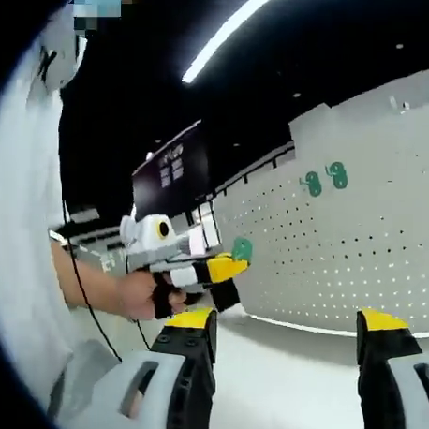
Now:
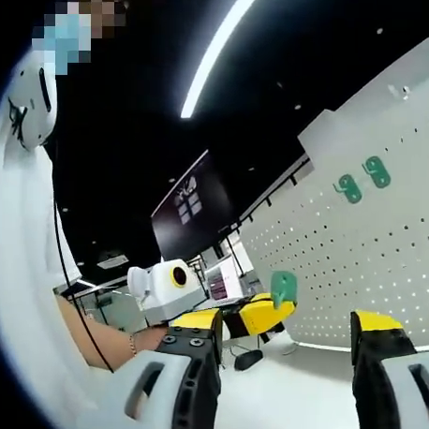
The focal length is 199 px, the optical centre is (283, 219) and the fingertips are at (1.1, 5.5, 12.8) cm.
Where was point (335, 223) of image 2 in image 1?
[297, 210]
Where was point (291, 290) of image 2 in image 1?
[247, 253]
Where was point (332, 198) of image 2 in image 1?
[296, 188]
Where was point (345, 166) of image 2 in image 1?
[313, 164]
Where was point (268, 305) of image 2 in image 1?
[228, 260]
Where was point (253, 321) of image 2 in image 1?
[215, 270]
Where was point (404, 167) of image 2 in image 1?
[361, 175]
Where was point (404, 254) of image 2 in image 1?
[357, 246]
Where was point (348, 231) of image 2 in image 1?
[308, 219]
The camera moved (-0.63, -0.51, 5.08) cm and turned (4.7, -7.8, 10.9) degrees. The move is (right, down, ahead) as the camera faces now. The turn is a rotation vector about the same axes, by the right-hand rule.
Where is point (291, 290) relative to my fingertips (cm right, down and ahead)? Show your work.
Match in image 1: (247, 253)
Lens distortion: too large to triangulate
Depth ≈ 19.2 cm
Right of the camera ≈ 0.9 cm
Down from the camera ≈ 7.1 cm
Offset = (right, down, depth) - fingertips = (0.9, 7.1, 19.2) - (1.1, 5.5, 12.8) = (-0.2, 1.6, 6.4) cm
Between the fingers? no
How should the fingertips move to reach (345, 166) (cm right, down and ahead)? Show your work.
Match in image 1: (313, 164)
Lens distortion: too large to triangulate
Depth ≈ 27.7 cm
Right of the camera ≈ 9.2 cm
Down from the camera ≈ -7.9 cm
Offset = (right, down, depth) - fingertips = (9.2, -7.9, 27.7) - (1.1, 5.5, 12.8) = (8.1, -13.4, 14.9) cm
Between the fingers? no
